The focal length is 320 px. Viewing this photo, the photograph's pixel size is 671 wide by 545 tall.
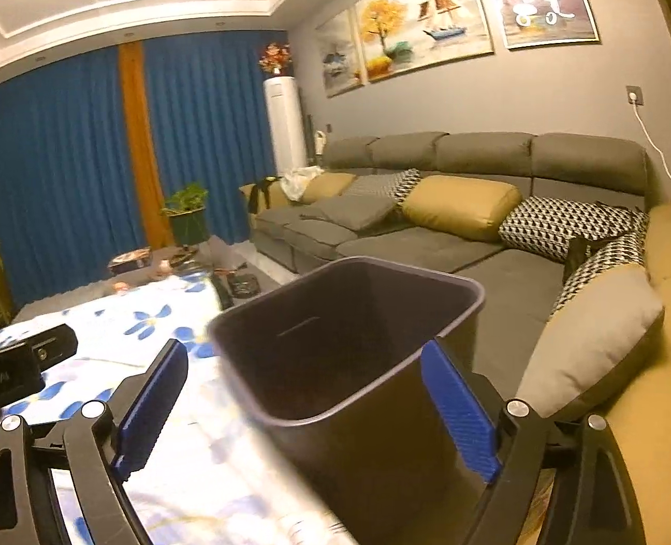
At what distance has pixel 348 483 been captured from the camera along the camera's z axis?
0.217 meters

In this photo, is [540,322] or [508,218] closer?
[540,322]

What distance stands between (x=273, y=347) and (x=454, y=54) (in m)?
2.076

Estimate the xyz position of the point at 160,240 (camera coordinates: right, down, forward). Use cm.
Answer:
(-177.1, -31.4, 290.8)

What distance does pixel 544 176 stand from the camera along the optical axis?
128.1cm

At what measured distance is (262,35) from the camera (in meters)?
2.863

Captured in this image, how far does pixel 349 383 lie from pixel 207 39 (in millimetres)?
3657

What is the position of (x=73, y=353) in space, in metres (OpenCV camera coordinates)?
(-0.140, 0.047, 0.126)

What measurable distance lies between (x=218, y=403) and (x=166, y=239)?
123.82 inches

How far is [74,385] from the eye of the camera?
0.936 feet

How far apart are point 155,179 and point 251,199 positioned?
1088 millimetres

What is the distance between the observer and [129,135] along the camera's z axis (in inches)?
96.77

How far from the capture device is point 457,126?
1.812 m

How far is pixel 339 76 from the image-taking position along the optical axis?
259.1 centimetres

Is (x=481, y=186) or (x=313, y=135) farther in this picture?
(x=313, y=135)

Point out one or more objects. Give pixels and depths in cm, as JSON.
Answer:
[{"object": "dark grey plastic bin", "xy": [357, 325], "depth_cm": 45.0}]

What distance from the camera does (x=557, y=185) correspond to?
122.8 cm

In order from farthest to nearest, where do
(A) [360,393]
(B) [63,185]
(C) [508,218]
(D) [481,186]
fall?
(B) [63,185] → (D) [481,186] → (C) [508,218] → (A) [360,393]
